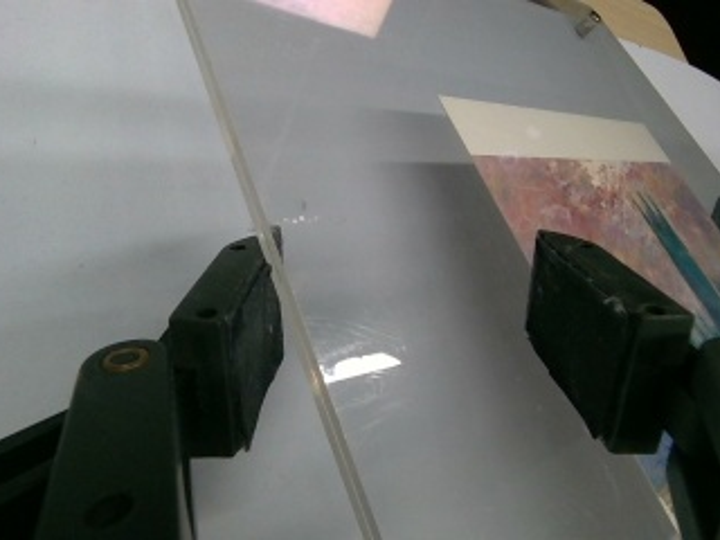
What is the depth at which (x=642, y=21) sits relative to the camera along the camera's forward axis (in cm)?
41.7

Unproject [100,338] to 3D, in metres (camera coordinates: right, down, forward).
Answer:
(-0.052, 0.014, 0.099)

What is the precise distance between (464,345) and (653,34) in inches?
16.80

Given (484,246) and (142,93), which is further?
(484,246)

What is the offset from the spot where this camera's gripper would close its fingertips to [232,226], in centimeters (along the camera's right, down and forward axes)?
(-3.9, -0.6, 1.4)

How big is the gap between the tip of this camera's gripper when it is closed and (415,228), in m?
0.050

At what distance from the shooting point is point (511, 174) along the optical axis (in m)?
0.136

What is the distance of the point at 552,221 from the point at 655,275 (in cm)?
4.5

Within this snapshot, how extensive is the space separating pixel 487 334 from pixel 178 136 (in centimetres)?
10.5

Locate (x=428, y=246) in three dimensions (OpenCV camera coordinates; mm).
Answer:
(22, -8, 155)

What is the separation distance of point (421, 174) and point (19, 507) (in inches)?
5.43

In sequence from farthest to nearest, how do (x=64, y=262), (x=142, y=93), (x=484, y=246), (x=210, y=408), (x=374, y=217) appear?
(x=484, y=246) > (x=374, y=217) > (x=142, y=93) > (x=64, y=262) > (x=210, y=408)

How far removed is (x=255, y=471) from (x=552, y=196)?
110 mm

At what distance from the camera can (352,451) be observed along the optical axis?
4.70 inches

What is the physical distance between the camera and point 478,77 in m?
0.204

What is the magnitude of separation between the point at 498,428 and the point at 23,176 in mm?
131

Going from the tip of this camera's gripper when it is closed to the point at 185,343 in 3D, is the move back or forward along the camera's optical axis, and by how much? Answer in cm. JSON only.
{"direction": "back", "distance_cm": 3.9}

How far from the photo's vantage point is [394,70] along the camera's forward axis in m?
0.176

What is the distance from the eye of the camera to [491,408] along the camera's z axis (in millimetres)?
140

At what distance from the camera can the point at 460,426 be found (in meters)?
0.135

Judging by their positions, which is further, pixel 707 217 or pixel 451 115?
pixel 707 217

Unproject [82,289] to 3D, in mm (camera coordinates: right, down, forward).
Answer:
(-56, 4, 100)

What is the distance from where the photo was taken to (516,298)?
16.7 cm

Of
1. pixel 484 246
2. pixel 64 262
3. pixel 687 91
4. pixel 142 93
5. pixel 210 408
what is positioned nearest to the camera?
pixel 210 408

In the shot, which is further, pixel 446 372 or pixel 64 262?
pixel 446 372

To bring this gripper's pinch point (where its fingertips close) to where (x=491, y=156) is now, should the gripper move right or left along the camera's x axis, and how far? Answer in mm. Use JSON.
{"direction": "right", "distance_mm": 29}

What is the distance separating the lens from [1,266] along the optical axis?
0.308 feet
